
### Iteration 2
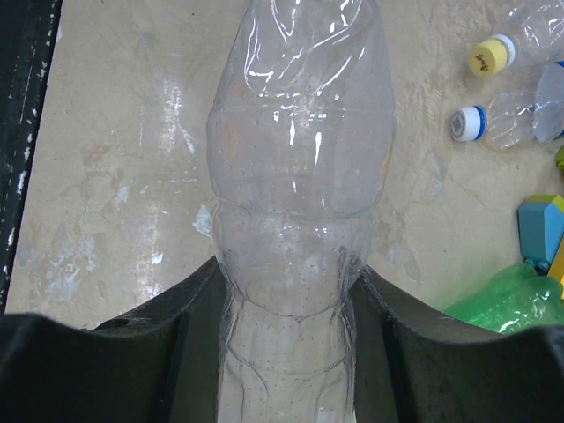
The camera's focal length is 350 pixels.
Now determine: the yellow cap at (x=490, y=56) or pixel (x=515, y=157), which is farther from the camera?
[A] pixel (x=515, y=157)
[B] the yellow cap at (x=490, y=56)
[A] pixel (x=515, y=157)
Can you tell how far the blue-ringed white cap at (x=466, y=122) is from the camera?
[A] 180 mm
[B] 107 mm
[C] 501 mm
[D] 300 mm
[D] 300 mm

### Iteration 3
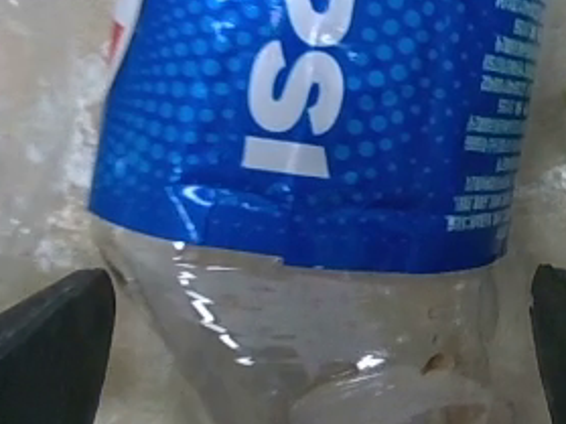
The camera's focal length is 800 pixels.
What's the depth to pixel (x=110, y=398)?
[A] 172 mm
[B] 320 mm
[A] 172 mm
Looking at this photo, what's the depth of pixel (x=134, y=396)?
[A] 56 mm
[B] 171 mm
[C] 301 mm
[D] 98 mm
[B] 171 mm
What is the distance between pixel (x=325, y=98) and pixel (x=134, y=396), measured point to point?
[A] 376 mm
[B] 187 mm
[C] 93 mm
[C] 93 mm
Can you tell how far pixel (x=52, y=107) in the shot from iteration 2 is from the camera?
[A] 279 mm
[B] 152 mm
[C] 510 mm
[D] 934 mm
[A] 279 mm
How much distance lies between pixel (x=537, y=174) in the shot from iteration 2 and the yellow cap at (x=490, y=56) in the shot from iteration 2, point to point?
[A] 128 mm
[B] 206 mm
[A] 128 mm
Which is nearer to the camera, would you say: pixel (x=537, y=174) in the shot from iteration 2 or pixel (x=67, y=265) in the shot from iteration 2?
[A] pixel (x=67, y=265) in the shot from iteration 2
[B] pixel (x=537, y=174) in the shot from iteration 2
[A] pixel (x=67, y=265) in the shot from iteration 2
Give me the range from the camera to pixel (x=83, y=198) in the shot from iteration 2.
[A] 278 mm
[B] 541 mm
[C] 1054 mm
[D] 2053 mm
[A] 278 mm
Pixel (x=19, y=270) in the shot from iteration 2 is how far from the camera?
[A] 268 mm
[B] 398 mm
[A] 268 mm
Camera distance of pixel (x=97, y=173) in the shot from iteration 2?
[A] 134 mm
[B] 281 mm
[B] 281 mm
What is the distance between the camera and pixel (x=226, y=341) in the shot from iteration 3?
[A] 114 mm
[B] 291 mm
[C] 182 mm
[A] 114 mm
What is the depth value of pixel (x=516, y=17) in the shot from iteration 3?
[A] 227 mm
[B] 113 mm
[B] 113 mm
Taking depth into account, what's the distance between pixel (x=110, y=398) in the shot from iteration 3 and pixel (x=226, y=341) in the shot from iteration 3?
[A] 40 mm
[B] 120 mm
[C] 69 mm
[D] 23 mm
[C] 69 mm
